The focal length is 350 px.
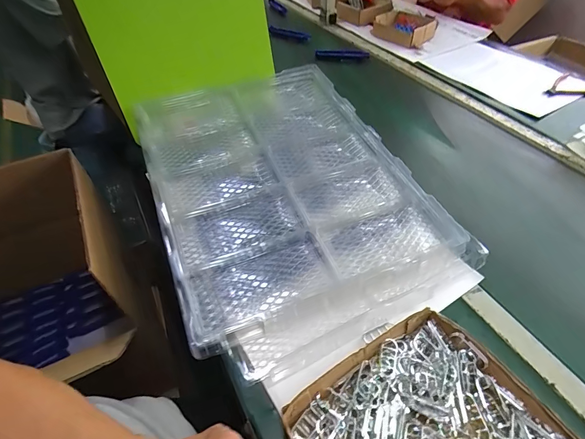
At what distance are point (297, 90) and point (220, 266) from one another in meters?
0.50

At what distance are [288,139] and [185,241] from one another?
0.986 feet

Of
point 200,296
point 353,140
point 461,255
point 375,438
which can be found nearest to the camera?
point 375,438

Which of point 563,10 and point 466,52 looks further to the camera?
point 563,10

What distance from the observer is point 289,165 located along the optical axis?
659 mm

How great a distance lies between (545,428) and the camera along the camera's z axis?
0.39m

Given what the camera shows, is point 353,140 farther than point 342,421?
Yes

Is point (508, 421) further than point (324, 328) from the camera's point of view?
No

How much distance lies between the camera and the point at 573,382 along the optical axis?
44.6 cm

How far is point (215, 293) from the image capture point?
499mm

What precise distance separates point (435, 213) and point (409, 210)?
0.137 ft

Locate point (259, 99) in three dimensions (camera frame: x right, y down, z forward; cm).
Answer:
(-7.9, -28.8, 83.0)

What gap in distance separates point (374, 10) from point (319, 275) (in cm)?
122.1

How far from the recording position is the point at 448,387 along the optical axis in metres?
0.43

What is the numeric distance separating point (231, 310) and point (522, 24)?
2436mm

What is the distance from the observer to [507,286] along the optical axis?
825 mm

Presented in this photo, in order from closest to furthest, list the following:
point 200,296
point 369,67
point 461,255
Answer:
1. point 200,296
2. point 461,255
3. point 369,67

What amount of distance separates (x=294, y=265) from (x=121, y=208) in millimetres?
812

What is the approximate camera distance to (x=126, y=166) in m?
1.44

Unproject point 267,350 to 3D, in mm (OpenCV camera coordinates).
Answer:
(-34, 183, 485)

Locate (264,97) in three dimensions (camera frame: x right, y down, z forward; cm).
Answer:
(-6.8, -29.4, 83.6)

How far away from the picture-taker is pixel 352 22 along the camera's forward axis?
132.6cm

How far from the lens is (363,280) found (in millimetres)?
498
